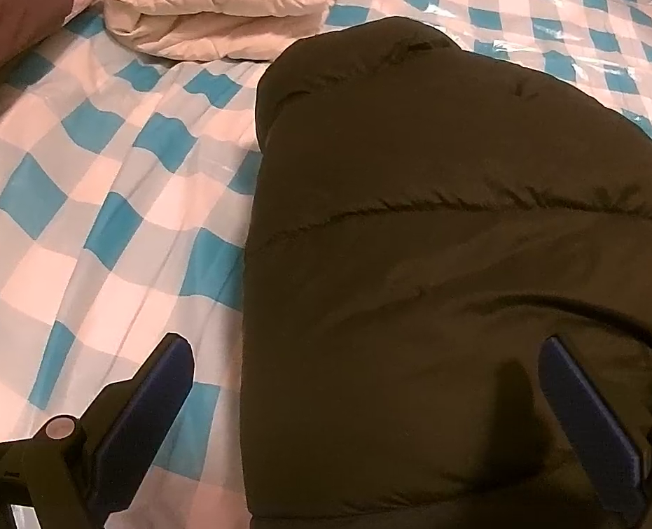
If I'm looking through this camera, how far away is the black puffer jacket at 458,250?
16.0 cm

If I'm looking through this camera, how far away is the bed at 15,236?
27.8 cm

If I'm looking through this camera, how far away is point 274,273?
18.7 cm

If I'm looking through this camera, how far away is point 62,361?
24.3 cm

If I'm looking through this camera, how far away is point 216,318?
29.1 cm

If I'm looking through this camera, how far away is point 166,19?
43.0 cm

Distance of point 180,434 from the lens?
23.3 cm

